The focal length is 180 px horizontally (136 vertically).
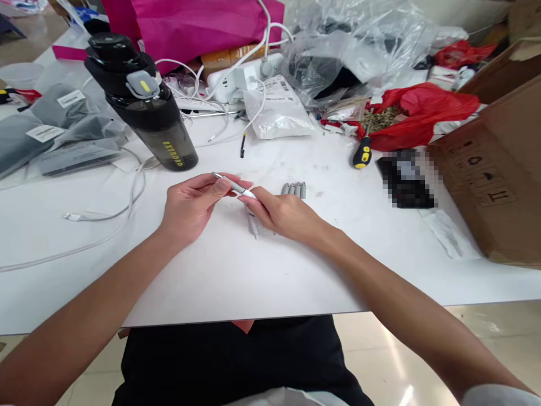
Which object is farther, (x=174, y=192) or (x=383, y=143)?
(x=383, y=143)

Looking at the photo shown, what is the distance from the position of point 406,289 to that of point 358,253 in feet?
0.264

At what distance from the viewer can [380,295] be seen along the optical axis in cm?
25.0

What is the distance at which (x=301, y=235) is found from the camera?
0.820ft

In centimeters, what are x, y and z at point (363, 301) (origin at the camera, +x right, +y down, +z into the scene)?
(13.5, 19.1, 27.1)

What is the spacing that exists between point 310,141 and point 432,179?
0.957 ft

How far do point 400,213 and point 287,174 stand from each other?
25.3 cm

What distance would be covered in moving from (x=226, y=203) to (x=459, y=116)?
47.1cm

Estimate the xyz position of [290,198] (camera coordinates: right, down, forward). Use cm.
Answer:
(2.7, -0.8, 25.0)

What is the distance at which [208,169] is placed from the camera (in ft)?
1.209

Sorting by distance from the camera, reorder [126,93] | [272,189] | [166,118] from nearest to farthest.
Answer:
[126,93] < [166,118] < [272,189]

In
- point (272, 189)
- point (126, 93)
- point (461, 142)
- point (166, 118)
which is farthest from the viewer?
point (461, 142)

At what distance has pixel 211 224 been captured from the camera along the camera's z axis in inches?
11.91

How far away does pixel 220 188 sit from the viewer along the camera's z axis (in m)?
0.228

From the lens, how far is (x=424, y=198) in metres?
0.420

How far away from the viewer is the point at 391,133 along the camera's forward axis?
41.3 centimetres

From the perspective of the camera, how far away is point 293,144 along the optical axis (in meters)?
0.437

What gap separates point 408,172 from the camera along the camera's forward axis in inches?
16.04

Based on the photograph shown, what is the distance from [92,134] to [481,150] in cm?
76.2

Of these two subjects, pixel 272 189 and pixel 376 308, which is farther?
pixel 272 189

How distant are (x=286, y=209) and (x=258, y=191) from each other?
0.052 metres

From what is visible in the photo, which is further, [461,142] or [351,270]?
[461,142]

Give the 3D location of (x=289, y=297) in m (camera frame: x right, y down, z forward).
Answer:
(0.027, 0.192, 0.271)
